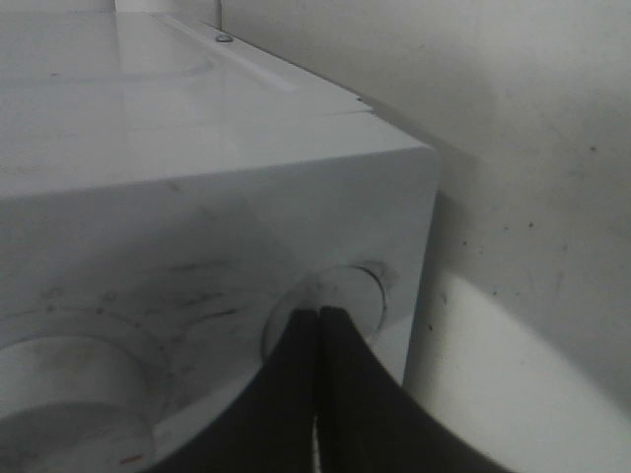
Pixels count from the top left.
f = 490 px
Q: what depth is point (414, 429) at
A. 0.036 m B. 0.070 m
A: B.
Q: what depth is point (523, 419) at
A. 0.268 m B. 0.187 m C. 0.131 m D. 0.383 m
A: C.
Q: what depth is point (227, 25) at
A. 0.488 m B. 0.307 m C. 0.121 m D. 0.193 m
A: B.
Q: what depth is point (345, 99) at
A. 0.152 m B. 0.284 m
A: A.
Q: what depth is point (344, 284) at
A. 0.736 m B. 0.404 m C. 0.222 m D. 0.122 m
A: D.
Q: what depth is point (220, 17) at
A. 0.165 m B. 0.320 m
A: B.
